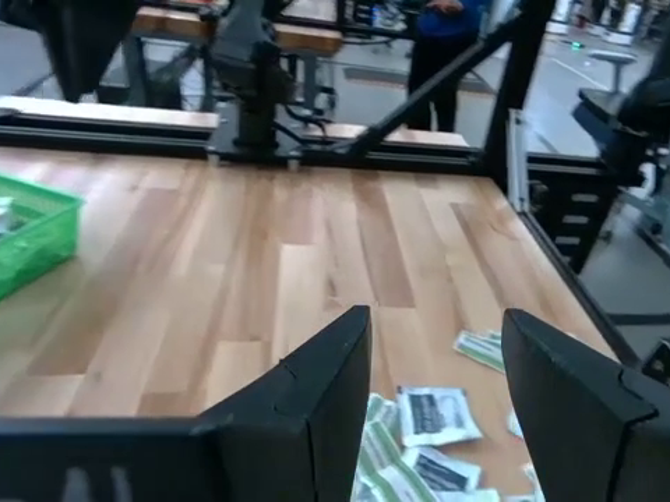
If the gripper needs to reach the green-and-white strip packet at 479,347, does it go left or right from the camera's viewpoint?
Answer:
right
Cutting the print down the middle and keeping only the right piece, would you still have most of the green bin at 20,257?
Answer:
no
